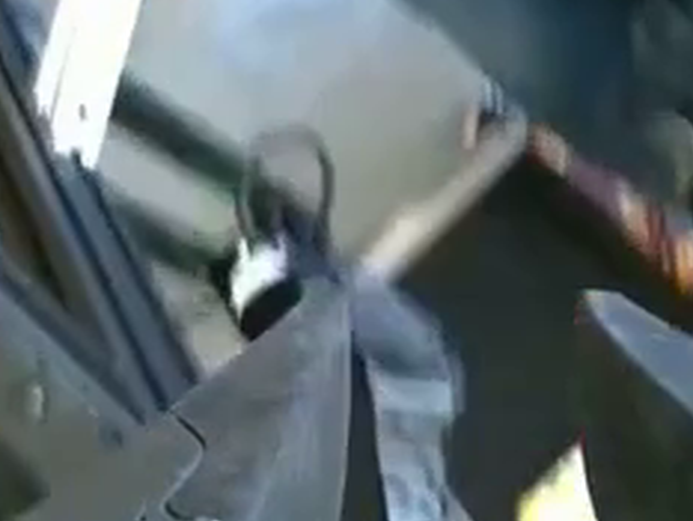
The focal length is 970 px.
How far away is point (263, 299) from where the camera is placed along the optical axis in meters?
0.552

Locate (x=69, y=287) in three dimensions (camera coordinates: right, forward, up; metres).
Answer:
(-0.077, 0.271, -0.007)

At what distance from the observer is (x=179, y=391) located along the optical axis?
0.880ft

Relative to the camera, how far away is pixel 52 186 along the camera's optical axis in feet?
0.996

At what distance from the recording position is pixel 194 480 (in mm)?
66

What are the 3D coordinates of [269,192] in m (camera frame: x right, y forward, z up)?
(-0.045, 0.554, 0.040)

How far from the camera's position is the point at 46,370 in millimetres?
223

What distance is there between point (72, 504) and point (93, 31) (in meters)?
0.297

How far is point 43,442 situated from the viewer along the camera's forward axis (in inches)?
8.97

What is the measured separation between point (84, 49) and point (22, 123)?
0.036m

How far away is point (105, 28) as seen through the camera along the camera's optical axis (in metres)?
0.335

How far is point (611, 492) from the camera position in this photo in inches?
3.47

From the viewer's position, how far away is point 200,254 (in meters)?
0.556

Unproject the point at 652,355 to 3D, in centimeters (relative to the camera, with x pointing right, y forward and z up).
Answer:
(2.6, 8.4, -0.8)
